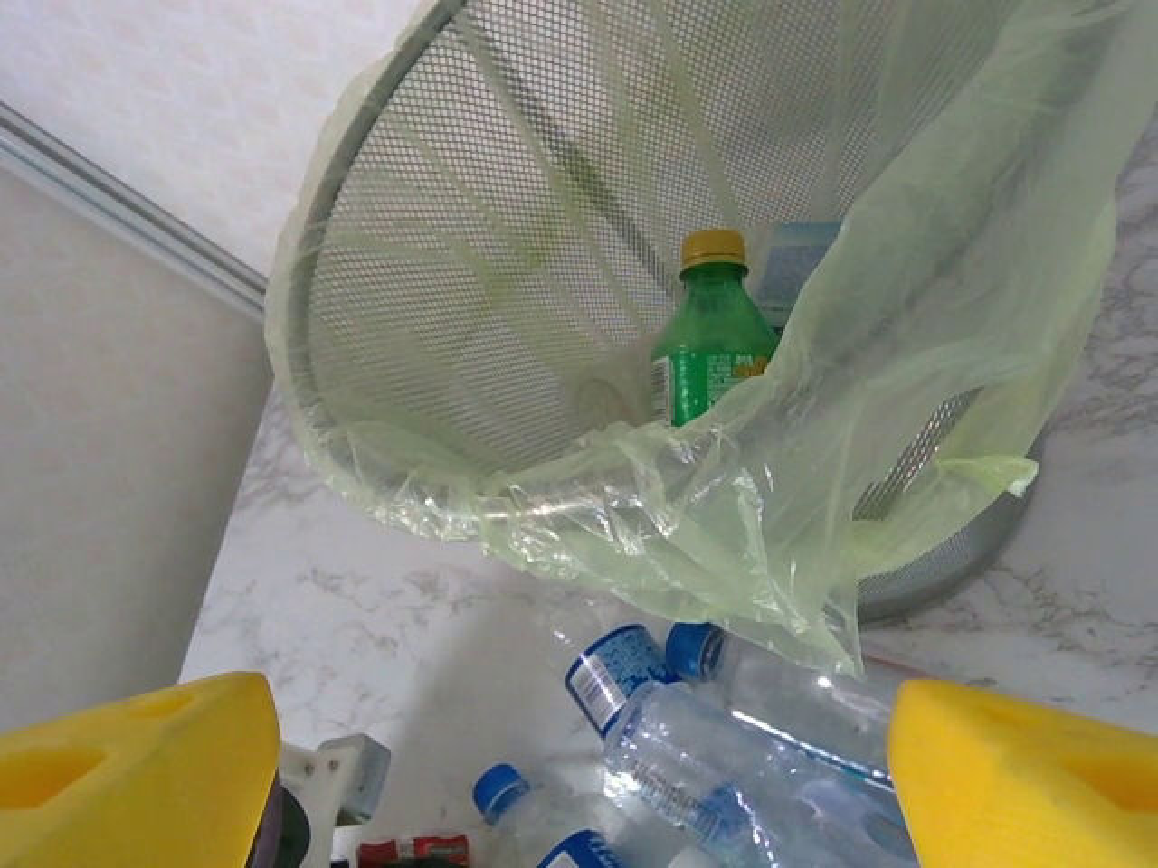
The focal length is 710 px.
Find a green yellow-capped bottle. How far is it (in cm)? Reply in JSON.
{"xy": [710, 344], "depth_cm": 30.8}
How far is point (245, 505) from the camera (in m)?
0.75
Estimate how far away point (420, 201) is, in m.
0.32
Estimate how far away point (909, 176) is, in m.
0.12
